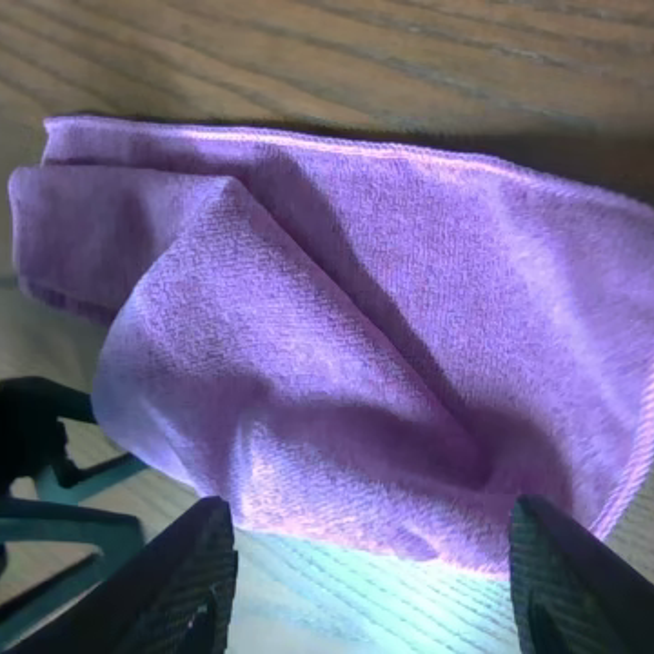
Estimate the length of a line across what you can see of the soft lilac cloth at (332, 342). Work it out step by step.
Real span ≈ 14.3 cm
Endpoints: (298, 534), (369, 144)
Span in the image = sqrt((369 - 298)^2 + (534 - 144)^2) = 396 px
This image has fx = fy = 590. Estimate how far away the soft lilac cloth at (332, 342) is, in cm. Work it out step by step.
Distance = focal length * real span / span in the image = 590 * 14.3 / 396 = 21.3 cm
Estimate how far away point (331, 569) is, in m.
0.268
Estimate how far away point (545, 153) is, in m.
0.191
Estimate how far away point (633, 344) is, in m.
0.176
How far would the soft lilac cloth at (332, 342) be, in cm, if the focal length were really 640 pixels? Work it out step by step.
Distance = focal length * real span / span in the image = 640 * 14.3 / 396 = 23.1 cm
